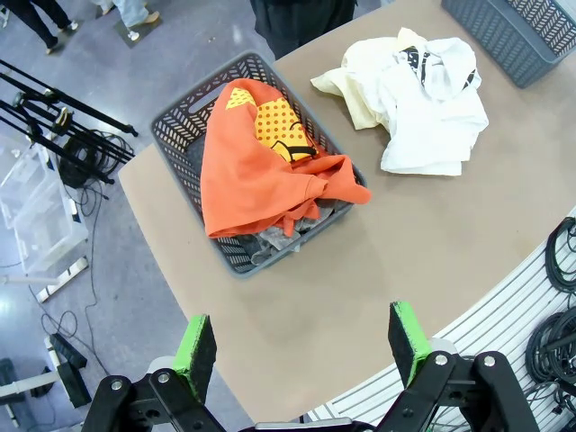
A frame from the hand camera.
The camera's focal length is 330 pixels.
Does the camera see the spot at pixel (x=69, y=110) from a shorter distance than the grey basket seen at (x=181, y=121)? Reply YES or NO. NO
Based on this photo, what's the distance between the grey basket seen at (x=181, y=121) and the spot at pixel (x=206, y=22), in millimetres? 1588 mm
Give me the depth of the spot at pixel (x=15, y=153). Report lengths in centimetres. 177.9 cm
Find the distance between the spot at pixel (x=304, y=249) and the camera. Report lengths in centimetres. 54.8 cm
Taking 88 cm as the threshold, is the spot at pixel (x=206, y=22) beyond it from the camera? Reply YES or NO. YES
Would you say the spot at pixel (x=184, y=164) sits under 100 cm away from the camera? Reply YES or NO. YES
